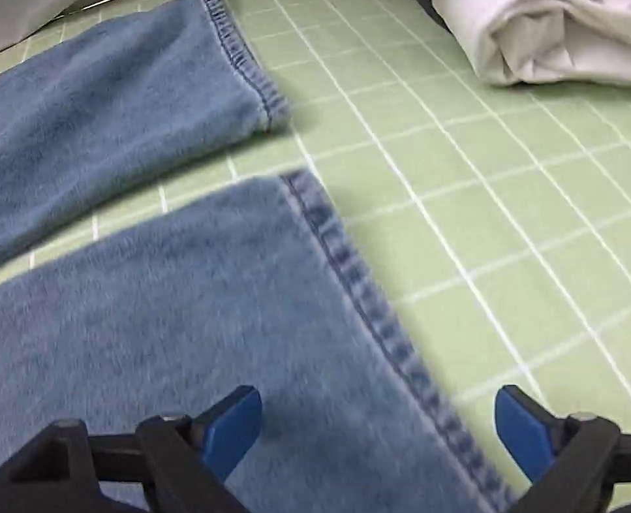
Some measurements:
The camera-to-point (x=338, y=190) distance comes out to 23.2 centimetres.
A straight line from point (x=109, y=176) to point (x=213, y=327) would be 10.3 centimetres long.
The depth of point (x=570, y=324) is 18.3 centimetres.
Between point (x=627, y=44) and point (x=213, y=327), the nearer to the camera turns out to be point (x=213, y=327).
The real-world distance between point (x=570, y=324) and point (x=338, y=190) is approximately 12.3 centimetres.
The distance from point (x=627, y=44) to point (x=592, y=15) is 4.8 centimetres.
